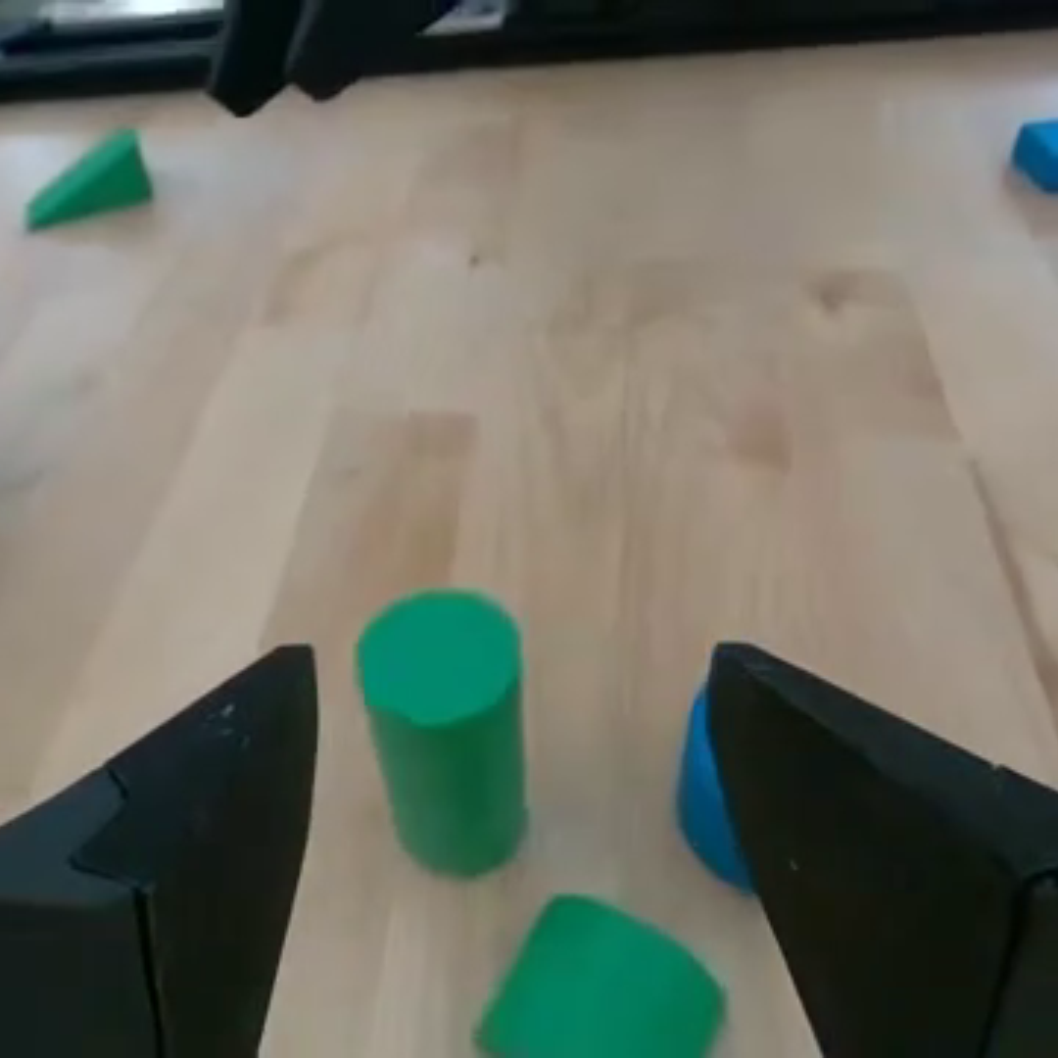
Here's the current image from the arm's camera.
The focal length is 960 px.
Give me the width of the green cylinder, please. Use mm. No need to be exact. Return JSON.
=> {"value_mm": 26}
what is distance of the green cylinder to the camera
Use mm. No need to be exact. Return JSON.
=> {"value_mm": 168}
